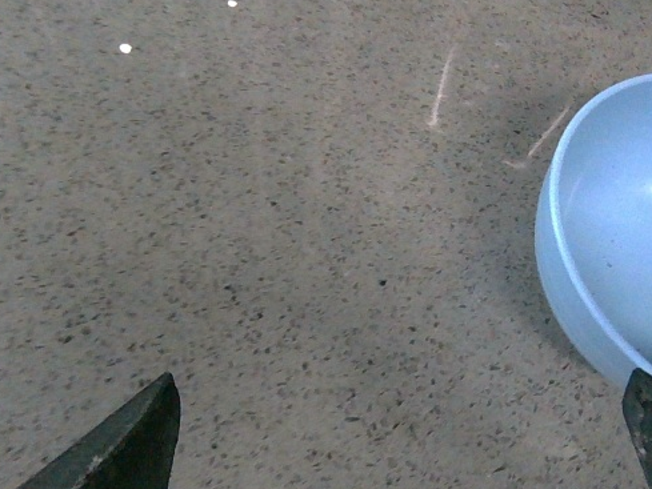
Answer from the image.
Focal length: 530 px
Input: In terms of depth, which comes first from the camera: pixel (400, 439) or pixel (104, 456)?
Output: pixel (104, 456)
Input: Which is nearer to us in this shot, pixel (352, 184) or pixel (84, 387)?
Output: pixel (84, 387)
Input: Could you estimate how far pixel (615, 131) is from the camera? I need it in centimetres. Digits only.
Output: 20.8
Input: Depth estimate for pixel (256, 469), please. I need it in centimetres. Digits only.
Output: 17.7
